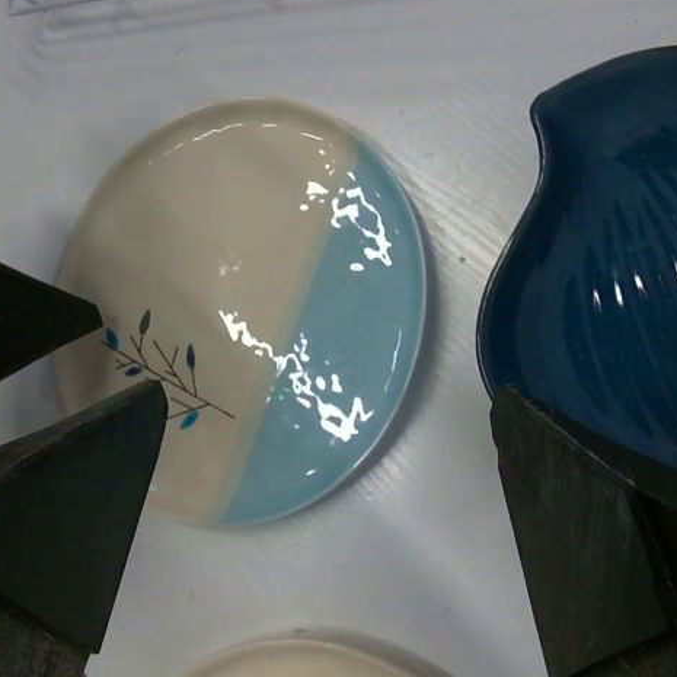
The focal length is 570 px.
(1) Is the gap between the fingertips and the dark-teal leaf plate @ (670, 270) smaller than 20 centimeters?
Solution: yes
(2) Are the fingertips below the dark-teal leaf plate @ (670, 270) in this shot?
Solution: yes
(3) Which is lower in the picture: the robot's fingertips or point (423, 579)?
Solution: point (423, 579)
